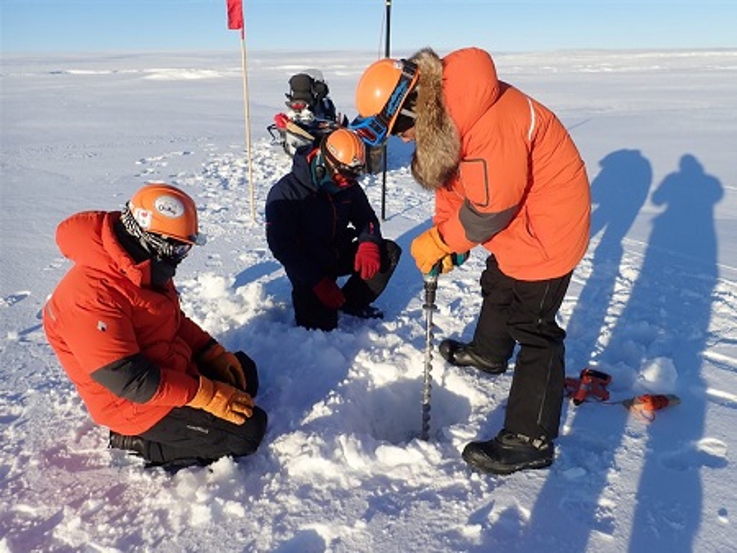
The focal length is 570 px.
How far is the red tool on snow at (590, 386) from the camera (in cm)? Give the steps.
Edges: (565, 381), (611, 381)
Actual size ≈ 25.9 cm
Apparent size = 611 − 565 = 46 px
Distance = focal length × actual size ÷ apparent size = 570 × 25.9 ÷ 46 = 320.9 cm
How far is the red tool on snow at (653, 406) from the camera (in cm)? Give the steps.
Edges: (622, 402), (679, 402)
Actual size ≈ 30.8 cm
Apparent size = 679 − 622 = 57 px
Distance = focal length × actual size ÷ apparent size = 570 × 30.8 ÷ 57 = 308.0 cm
